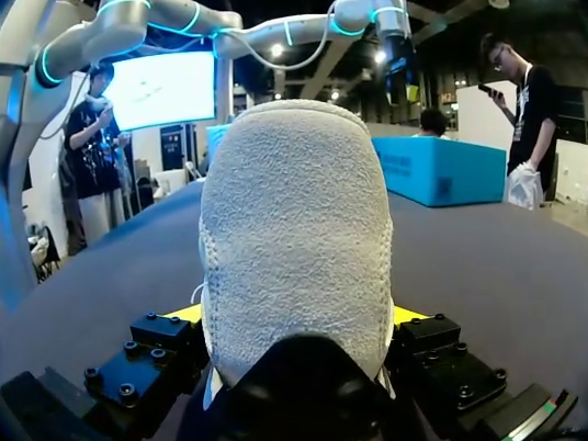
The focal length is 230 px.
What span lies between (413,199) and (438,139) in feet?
0.484

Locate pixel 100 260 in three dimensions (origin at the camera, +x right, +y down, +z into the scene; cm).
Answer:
(-27.3, 5.7, 23.6)

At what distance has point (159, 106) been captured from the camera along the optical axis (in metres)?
1.469

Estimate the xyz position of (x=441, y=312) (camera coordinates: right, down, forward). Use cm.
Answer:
(11.4, 7.1, 14.2)

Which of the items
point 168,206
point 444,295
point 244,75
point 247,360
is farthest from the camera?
point 244,75

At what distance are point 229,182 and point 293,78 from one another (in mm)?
7337

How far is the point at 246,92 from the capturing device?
5.565 m

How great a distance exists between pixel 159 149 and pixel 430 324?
5269mm

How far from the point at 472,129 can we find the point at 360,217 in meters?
5.911

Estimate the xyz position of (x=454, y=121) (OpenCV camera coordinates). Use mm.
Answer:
(4092, -2534, 4440)

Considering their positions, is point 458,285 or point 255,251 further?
point 458,285

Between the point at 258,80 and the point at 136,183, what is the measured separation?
15.190 feet

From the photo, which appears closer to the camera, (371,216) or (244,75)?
(371,216)

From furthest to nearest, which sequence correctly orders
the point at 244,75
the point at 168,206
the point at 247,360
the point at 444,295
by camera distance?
the point at 244,75, the point at 168,206, the point at 444,295, the point at 247,360

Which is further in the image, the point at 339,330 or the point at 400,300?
the point at 400,300

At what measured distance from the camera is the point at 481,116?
11.364ft

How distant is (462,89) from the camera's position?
3812mm

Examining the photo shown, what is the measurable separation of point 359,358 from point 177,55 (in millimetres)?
2190

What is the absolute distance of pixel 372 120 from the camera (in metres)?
6.085

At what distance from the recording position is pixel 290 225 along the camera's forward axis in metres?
0.072

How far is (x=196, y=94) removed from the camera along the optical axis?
1.567 meters

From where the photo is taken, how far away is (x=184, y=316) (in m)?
0.093

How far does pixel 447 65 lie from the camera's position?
4.115 m
